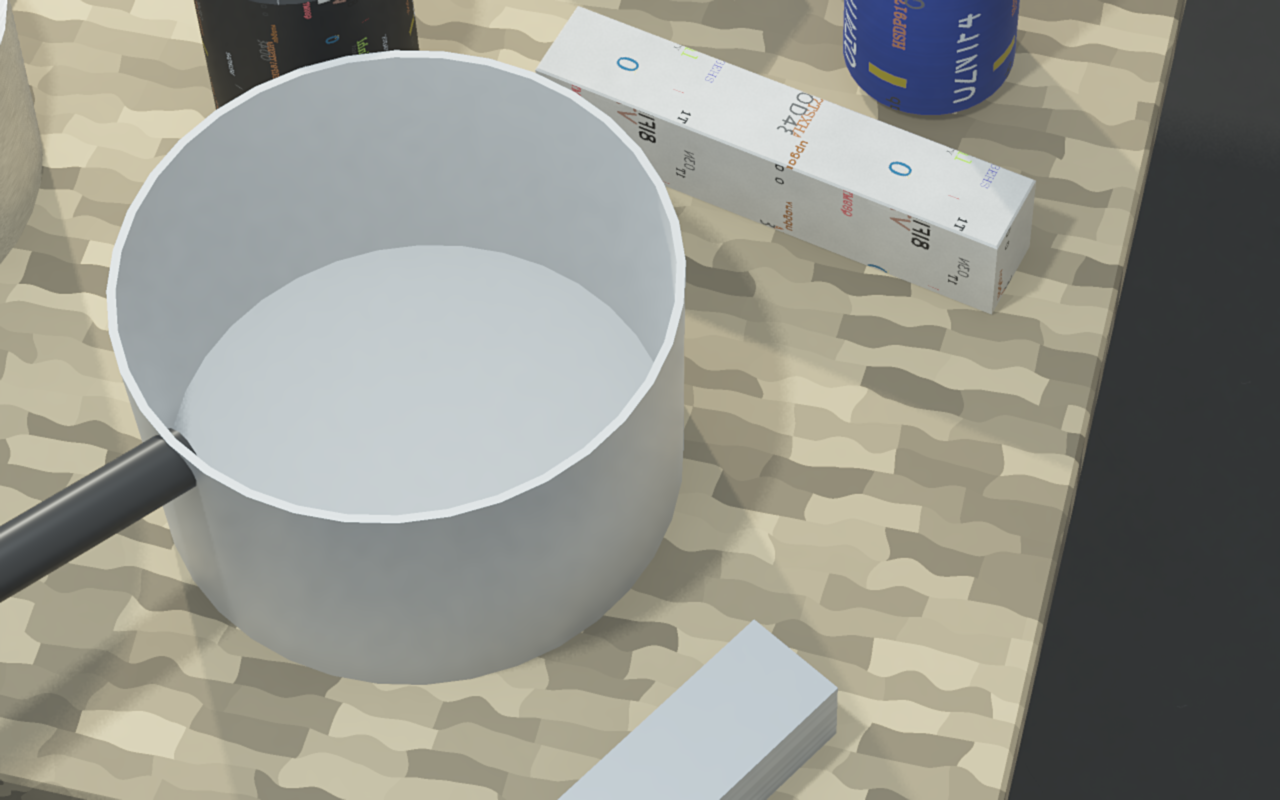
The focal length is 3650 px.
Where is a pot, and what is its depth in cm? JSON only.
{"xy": [394, 368], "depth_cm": 137.3}
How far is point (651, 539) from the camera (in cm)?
131.6
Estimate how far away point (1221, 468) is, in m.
2.346
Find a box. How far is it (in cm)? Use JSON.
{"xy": [803, 161], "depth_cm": 137.2}
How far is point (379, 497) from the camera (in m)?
1.342
